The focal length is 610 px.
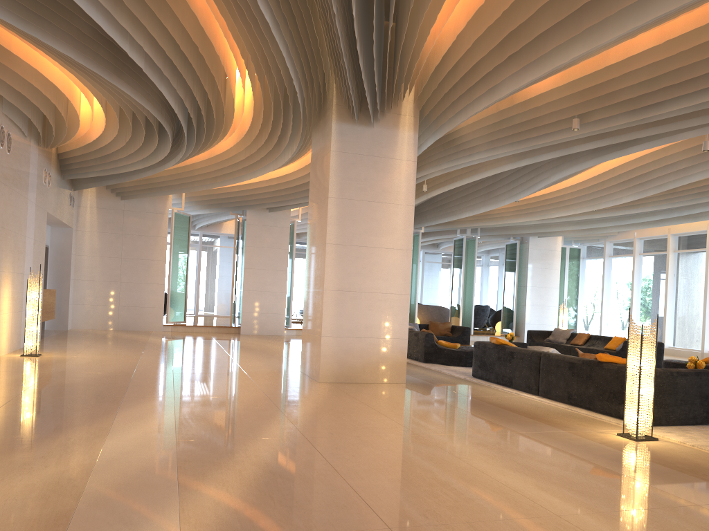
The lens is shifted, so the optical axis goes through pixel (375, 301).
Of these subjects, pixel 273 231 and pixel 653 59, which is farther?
pixel 273 231

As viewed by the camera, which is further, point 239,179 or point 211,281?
point 211,281

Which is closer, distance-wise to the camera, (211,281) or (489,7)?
(489,7)

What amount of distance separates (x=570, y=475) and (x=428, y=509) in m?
1.36

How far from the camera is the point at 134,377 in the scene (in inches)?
311

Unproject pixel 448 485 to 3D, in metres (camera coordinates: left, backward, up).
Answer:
(-0.46, -3.85, -1.16)

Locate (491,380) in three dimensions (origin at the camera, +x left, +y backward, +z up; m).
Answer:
(-1.71, -9.02, -1.17)

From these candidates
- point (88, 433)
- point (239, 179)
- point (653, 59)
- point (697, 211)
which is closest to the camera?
point (88, 433)

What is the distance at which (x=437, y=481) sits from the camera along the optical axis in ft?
12.9

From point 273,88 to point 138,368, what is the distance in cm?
438

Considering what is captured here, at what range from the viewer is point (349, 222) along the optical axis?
834 centimetres

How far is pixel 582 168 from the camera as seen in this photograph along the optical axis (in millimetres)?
10212

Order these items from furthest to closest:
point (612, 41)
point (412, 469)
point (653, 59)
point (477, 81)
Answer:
point (477, 81) → point (653, 59) → point (612, 41) → point (412, 469)

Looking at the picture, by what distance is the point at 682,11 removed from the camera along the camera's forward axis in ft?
17.9

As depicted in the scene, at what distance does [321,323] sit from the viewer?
27.1 ft

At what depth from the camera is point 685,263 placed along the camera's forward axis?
1744 centimetres

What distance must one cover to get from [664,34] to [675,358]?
12.2m

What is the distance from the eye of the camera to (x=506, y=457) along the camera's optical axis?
4659mm

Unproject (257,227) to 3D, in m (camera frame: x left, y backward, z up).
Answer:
(3.37, -17.43, 2.10)

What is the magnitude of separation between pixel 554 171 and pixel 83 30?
7.81 meters

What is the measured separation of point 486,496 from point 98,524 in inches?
83.5

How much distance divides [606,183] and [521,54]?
7387 mm

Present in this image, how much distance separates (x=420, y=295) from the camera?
27130mm
